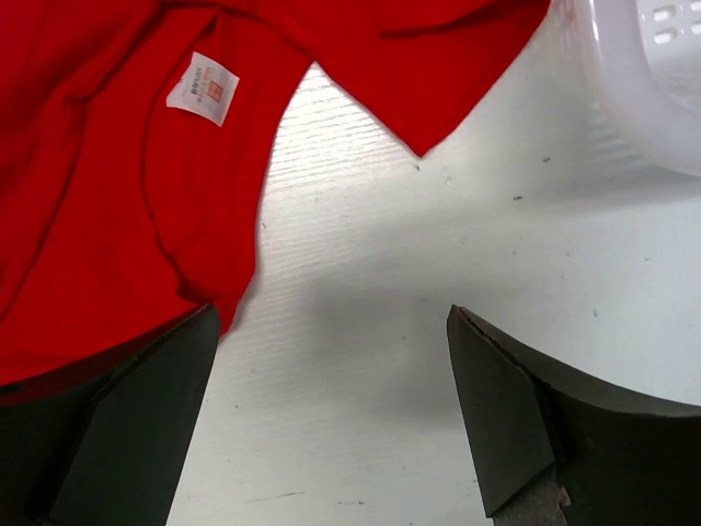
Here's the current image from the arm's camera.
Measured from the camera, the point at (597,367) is 9.0 in away.
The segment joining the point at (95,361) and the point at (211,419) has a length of 6.5 in.
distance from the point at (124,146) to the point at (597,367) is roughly 10.6 in
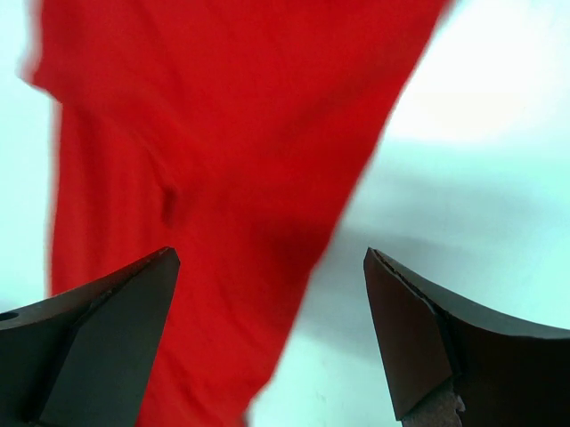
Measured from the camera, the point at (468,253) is 7.8 in away.
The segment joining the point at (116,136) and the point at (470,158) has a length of 9.0 in.
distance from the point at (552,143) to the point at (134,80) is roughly 9.8 in
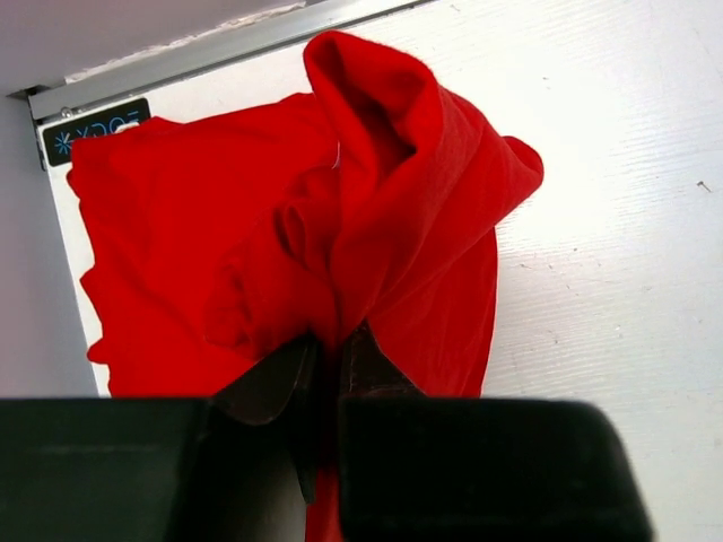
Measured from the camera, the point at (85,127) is 15.2 in away.
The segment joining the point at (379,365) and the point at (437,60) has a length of 11.3 in.
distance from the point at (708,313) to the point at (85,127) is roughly 20.0 in
